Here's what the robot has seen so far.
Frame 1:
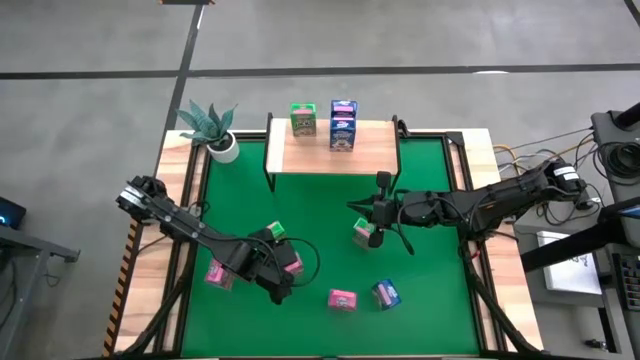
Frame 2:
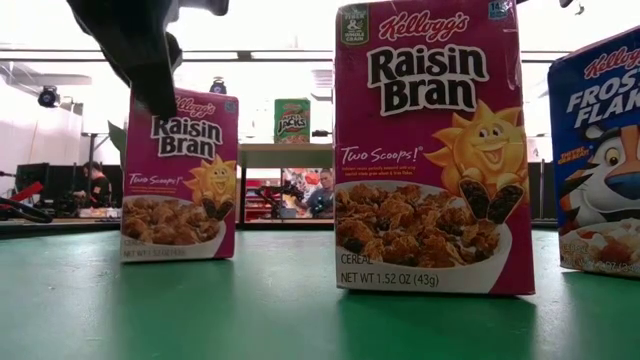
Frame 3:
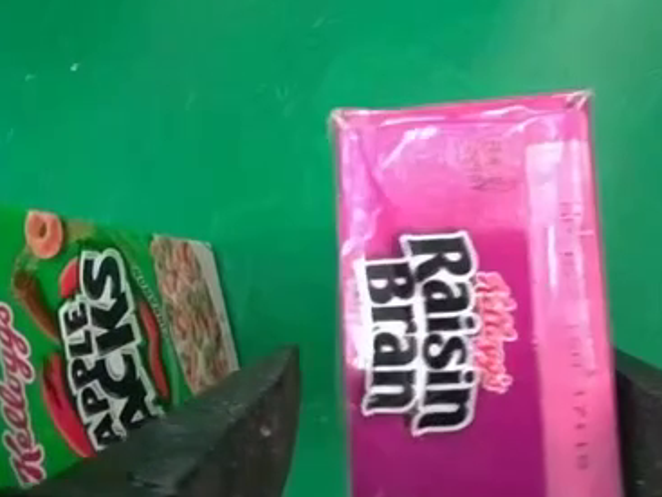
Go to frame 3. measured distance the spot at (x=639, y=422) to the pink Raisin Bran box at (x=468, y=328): 3.0 centimeters
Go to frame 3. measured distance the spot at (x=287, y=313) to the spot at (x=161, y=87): 9.7 centimeters
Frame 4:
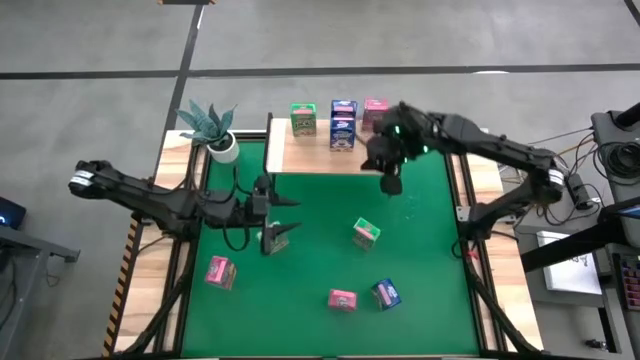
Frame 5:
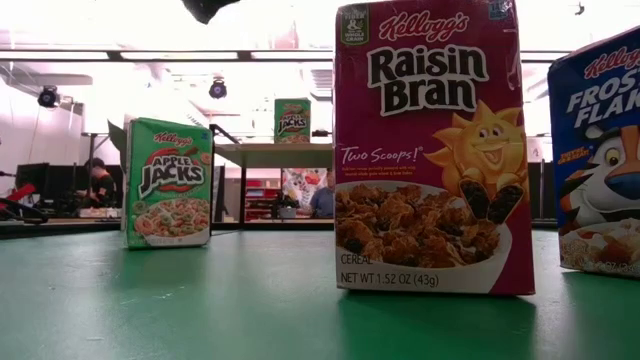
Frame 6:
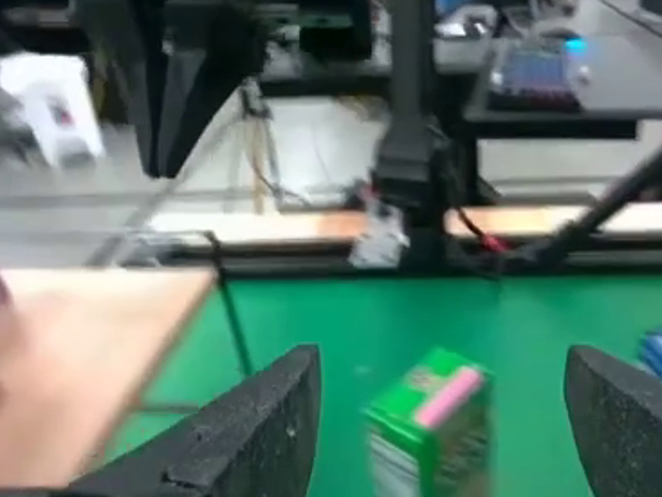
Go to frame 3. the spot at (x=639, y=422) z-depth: 8.2 centimeters
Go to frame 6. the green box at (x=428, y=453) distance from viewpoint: 31.8 centimeters
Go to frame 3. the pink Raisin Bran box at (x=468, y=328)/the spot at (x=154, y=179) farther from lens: the spot at (x=154, y=179)
